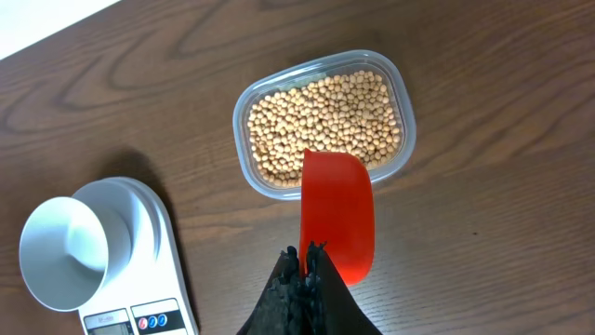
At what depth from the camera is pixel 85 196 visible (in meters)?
0.367

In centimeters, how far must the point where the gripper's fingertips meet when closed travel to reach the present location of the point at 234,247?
28.3

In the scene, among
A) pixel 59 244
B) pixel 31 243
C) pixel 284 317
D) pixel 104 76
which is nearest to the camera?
pixel 284 317

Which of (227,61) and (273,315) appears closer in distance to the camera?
(273,315)

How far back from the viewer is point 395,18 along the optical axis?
1.077 ft

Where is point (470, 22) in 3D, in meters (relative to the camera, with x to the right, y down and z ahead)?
(0.183, -0.148, 0.310)

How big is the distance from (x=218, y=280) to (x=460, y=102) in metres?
0.337

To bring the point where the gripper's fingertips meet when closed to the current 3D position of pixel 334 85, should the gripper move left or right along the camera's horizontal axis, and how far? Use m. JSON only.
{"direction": "right", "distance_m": 0.038}

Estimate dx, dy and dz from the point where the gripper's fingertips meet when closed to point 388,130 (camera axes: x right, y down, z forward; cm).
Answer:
(8.8, -6.8, 18.7)

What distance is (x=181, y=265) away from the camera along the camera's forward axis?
376mm

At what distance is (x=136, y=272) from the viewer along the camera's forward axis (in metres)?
0.350

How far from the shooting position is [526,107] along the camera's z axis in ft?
0.966

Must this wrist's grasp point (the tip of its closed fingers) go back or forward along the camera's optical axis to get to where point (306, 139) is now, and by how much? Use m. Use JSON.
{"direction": "forward", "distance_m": 0.195}

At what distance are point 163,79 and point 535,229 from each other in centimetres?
45.4

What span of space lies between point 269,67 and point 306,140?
0.410ft

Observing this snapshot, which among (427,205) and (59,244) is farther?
(59,244)

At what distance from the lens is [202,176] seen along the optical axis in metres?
0.375

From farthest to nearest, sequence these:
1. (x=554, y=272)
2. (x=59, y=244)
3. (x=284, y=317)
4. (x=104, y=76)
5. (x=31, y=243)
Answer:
1. (x=104, y=76)
2. (x=59, y=244)
3. (x=31, y=243)
4. (x=554, y=272)
5. (x=284, y=317)

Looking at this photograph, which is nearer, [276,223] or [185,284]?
[276,223]

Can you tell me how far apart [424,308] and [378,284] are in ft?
0.164

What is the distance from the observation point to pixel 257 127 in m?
0.296

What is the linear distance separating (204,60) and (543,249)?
423mm

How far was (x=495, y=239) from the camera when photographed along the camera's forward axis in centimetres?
29.6

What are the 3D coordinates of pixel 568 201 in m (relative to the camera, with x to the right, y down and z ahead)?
(0.259, 0.034, 0.283)

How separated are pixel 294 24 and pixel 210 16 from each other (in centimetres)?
11.3

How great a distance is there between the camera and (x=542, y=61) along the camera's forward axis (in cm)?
29.3

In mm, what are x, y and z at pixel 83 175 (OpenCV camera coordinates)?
(-296, 13, 419)
